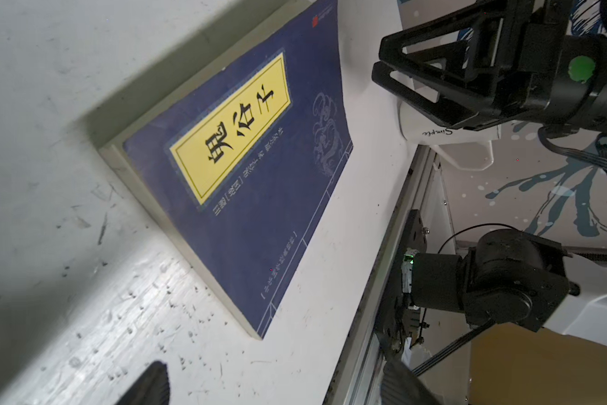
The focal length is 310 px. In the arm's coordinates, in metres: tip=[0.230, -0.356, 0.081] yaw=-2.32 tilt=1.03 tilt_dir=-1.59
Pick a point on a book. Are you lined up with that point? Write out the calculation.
Book: pixel (231, 160)
Going straight down, the gripper lands at: (150, 336)
Error right in the picture: about 0.027 m
Error up in the picture: about 0.075 m
Picture right, in the arm's axes = (cos(yaw), sin(yaw)) = (cos(-2.32), sin(-2.32)) = (-0.681, -0.732)
Picture up, in the arm's axes = (-sin(yaw), cos(yaw)) = (0.732, -0.681)
Move = error right * picture right + error up * picture up = 0.027 * (-0.681, -0.732) + 0.075 * (0.732, -0.681) = (0.037, -0.071) m
Target = tip + move = (0.230, -0.356) + (0.037, -0.071) = (0.267, -0.427) m
Distance to move = sqrt(0.037^2 + (-0.071)^2) = 0.080 m
Lined up (within 0.02 m)? 0.080 >= 0.02, so no
